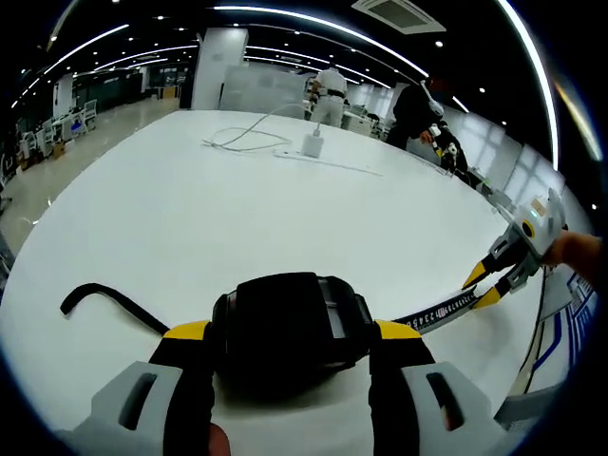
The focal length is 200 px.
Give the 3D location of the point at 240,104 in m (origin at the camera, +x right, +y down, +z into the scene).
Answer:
(-0.299, -0.649, 0.856)

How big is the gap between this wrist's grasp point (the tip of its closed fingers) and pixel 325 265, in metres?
0.098

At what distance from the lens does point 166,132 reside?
1.440 ft

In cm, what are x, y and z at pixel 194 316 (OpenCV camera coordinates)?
(-8.2, 6.8, 13.3)

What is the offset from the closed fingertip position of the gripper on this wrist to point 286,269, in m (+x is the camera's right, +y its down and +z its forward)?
(-0.016, -0.021, 0.078)

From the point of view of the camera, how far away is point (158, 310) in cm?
12.5

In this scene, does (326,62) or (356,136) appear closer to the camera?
(356,136)

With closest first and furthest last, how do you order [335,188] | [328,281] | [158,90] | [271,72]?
[328,281]
[335,188]
[271,72]
[158,90]

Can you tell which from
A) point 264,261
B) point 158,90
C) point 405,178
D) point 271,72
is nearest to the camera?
point 264,261

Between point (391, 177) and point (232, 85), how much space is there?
89.0 cm

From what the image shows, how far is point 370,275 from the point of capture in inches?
8.35

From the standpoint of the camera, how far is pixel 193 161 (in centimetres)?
32.0

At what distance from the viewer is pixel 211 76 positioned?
3.056 meters

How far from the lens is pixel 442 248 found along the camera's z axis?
298mm

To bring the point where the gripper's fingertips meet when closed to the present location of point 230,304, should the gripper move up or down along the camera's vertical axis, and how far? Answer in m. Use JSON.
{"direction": "up", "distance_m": 0.027}

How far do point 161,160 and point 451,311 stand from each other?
526 millimetres

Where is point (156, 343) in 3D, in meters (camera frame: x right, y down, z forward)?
(-0.106, 0.084, 0.103)

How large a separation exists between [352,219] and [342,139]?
1.902 feet

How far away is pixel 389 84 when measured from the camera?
184.90 inches

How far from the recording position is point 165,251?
0.556 ft

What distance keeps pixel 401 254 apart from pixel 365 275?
0.086 meters

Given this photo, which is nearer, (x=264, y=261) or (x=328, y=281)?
(x=328, y=281)

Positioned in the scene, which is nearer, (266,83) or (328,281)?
(328,281)

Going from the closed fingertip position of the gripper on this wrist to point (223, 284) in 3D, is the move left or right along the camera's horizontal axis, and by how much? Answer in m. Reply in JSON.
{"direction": "left", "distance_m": 0.069}

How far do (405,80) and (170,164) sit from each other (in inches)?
274.96

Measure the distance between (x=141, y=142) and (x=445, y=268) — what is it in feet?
2.357

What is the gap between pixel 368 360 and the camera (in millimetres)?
135
